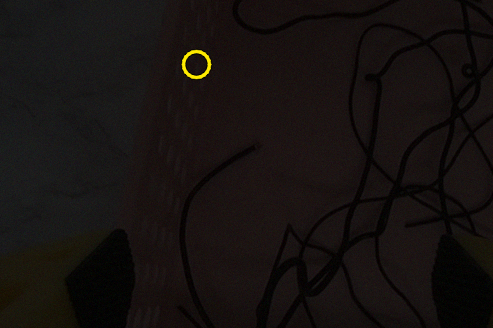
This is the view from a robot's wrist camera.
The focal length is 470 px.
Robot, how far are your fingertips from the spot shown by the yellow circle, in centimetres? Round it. The distance from the fingertips to the spot shown by the yellow circle is 13 cm.
